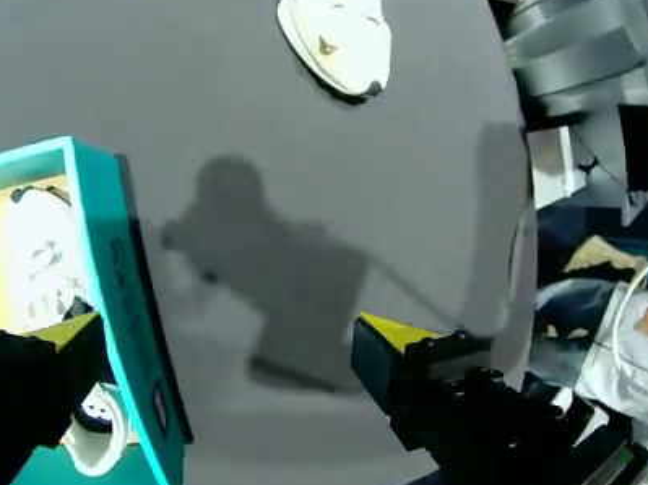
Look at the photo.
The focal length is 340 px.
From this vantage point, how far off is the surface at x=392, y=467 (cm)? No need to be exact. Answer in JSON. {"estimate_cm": 51}
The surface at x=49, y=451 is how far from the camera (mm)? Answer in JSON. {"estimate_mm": 292}
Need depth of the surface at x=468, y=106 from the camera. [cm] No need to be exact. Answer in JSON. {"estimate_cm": 45}
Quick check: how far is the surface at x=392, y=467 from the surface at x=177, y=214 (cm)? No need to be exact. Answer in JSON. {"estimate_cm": 55}
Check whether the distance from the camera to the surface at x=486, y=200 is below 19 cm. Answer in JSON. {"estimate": false}
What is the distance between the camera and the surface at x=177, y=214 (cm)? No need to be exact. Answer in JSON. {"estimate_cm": 33}
